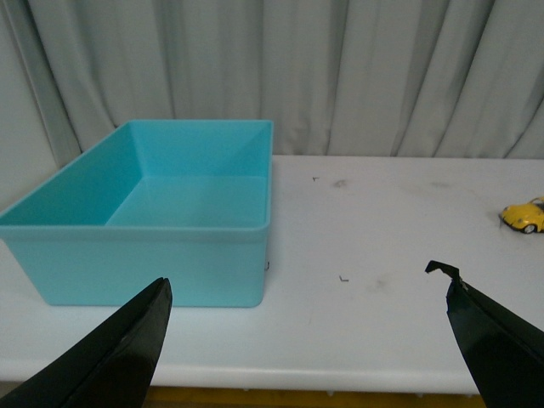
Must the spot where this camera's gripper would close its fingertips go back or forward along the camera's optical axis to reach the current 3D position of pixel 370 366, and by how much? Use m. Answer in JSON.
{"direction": "forward", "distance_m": 0.209}

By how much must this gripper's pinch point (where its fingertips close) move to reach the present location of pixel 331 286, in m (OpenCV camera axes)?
(0.060, 0.068, 0.294)

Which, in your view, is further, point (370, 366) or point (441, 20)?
point (441, 20)

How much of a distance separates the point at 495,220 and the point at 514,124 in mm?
229

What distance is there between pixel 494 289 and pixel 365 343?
19.6 centimetres

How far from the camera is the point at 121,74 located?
59.2 centimetres

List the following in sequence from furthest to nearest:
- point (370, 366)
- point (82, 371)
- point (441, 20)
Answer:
point (441, 20) → point (370, 366) → point (82, 371)

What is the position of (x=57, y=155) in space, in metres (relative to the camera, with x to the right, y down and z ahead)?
(-0.399, -0.100, 0.626)

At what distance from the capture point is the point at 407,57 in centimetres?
57.0

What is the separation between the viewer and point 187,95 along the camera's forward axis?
0.62m

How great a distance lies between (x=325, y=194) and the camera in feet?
1.95

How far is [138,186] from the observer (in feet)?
1.99

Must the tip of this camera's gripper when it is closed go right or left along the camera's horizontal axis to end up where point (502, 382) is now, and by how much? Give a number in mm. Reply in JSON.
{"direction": "right", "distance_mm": 45}

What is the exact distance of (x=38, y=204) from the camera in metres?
0.35

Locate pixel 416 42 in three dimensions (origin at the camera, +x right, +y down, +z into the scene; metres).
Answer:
(0.243, -0.279, 0.562)

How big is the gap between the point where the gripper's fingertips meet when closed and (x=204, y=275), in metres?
0.24

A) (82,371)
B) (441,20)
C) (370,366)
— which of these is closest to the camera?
(82,371)

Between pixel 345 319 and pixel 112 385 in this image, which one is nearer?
pixel 112 385

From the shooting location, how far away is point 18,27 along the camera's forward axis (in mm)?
518

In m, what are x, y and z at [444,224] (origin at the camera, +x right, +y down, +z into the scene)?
(0.265, 0.024, 0.518)

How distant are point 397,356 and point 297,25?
1.627 feet

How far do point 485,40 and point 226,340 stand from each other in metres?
0.61

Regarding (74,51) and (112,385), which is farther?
(74,51)

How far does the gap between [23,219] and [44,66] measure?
15.01 inches

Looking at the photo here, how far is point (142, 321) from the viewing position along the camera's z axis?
8.1cm

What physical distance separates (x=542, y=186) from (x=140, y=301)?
0.77 m

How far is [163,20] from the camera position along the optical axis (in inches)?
21.33
